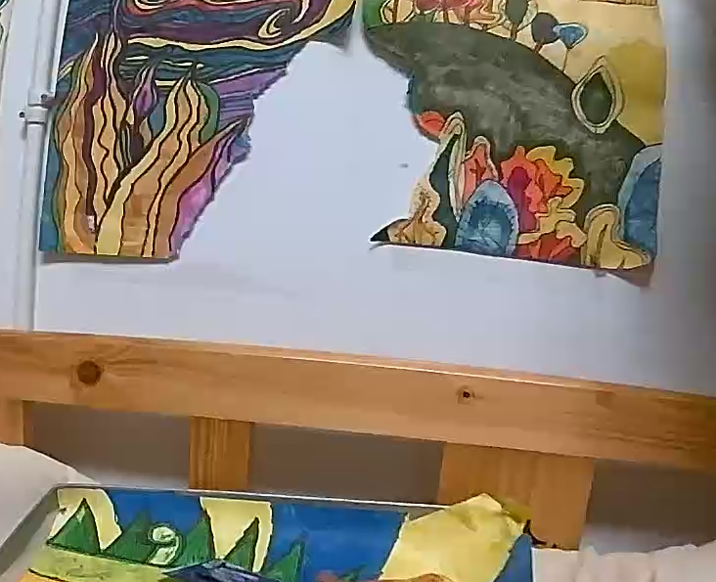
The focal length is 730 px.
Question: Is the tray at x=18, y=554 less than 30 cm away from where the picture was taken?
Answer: no

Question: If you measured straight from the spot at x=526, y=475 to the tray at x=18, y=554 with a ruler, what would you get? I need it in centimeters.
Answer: roughly 37.3 cm

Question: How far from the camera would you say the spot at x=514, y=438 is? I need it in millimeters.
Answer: roughly 513 mm

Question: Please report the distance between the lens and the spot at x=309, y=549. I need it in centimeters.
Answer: roughly 48.5 cm

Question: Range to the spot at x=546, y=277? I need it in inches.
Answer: roughly 22.9 in

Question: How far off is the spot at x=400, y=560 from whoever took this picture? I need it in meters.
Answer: roughly 0.478 m

